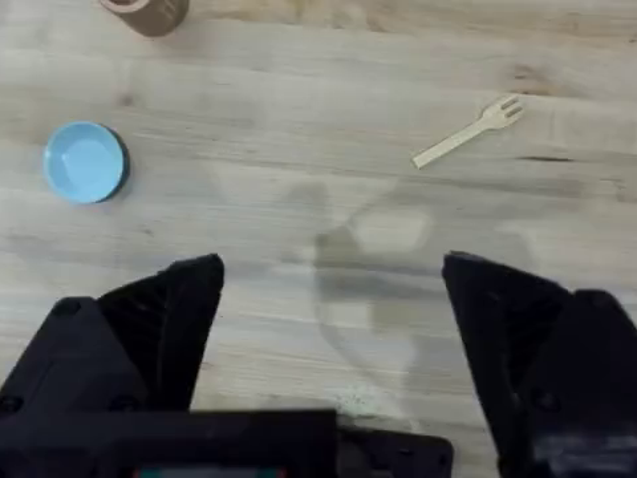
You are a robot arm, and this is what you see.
The surface at <608, 186> and the wooden fork at <470, 130> sit about 14.0 centimeters from each other.
The camera is separated from the wooden fork at <470, 130> by 44.9 centimeters.
Seen from the camera, the surface at <608, 186> lies at a depth of 44.8 centimeters.
The 3D distance between the surface at <155, 134> and the surface at <442, 369> comes to 36.2 centimeters.
The photo places the surface at <433, 425> at a depth of 47.6 centimeters.
The actual distance between the surface at <59, 268> and the surface at <433, 425> is close to 40.3 centimeters.
